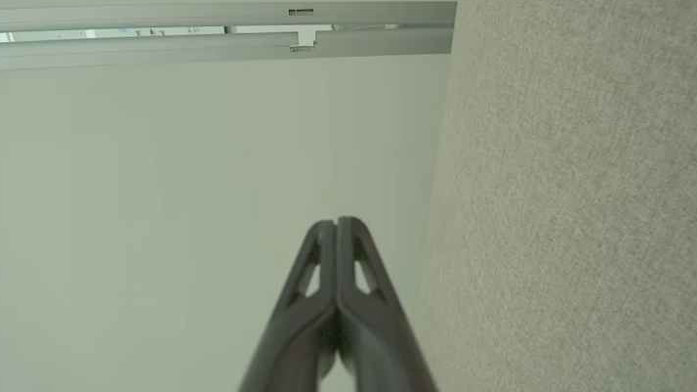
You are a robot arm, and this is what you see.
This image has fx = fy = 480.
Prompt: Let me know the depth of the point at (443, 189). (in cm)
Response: The point at (443, 189) sits about 42.4 cm away.

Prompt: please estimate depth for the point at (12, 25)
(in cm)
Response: Depth: 61.0 cm.

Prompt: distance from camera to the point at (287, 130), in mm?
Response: I'd say 748 mm.

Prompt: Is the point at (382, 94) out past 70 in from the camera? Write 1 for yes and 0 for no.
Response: 0

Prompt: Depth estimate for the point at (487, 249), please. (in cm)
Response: Its depth is about 31.7 cm.

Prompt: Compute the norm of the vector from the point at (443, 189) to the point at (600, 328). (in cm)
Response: I get 22.9 cm.

